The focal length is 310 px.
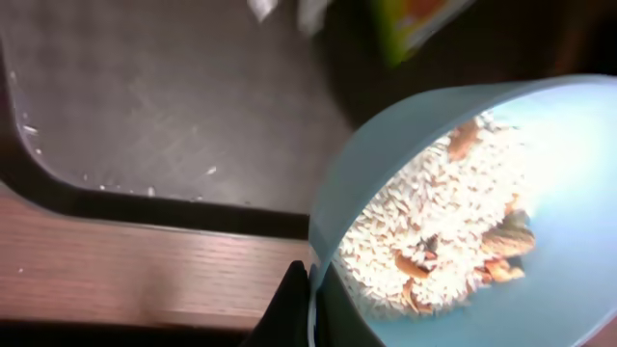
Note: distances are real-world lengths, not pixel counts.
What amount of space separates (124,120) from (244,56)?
75 mm

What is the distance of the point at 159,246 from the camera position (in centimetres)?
21.1

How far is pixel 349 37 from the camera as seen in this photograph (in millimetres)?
167

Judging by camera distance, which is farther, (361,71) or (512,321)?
(361,71)

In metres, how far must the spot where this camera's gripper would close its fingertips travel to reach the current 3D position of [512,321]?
0.106

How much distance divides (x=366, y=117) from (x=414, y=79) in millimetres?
34

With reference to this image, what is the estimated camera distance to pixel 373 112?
0.611 ft

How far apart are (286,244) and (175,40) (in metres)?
0.144

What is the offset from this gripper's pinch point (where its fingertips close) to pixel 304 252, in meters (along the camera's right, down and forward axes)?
(-0.001, 0.023, 0.133)

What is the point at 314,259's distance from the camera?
0.286 ft

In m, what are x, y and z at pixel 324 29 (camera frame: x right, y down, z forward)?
(0.010, -0.075, 0.164)

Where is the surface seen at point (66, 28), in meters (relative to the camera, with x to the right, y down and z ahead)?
(-0.116, -0.069, 0.149)

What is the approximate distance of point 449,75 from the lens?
0.597 ft

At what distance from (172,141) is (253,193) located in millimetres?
57

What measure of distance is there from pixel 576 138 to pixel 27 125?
0.255 m

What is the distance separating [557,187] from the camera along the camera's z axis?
13.1 centimetres

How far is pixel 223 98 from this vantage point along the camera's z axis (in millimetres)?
173

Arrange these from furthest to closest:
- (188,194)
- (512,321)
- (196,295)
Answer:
(196,295) → (188,194) → (512,321)

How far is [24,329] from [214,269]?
0.484 feet

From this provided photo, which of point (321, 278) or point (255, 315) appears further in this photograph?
point (255, 315)

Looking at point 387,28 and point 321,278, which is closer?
point 321,278

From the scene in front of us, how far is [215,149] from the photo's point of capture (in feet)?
0.606

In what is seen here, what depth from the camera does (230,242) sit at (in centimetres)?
21.7

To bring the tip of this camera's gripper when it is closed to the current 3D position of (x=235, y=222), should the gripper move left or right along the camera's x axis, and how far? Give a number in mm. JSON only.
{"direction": "left", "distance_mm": 45}

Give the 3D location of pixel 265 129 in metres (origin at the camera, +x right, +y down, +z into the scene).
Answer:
(-0.023, -0.025, 0.183)

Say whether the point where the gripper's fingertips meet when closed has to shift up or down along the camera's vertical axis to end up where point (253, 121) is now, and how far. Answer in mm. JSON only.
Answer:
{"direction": "up", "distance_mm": 64}

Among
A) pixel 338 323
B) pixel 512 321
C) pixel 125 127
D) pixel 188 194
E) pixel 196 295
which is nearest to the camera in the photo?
pixel 338 323
